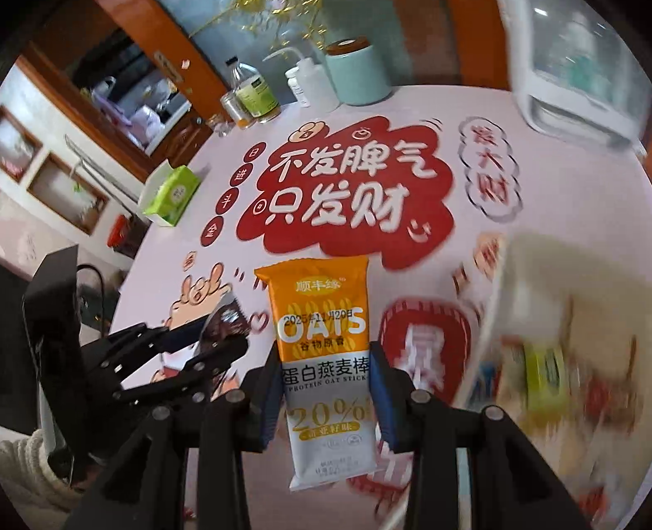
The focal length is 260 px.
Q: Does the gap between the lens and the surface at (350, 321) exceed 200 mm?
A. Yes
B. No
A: B. No
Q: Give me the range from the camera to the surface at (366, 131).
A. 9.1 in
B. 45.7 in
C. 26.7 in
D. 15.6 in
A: D. 15.6 in
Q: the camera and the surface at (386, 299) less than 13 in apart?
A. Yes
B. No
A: A. Yes
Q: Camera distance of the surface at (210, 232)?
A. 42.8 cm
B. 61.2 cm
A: A. 42.8 cm
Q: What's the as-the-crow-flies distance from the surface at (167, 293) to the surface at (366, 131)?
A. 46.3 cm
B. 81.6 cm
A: A. 46.3 cm
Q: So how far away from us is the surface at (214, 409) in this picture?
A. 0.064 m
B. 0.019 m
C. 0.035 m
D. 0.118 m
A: A. 0.064 m
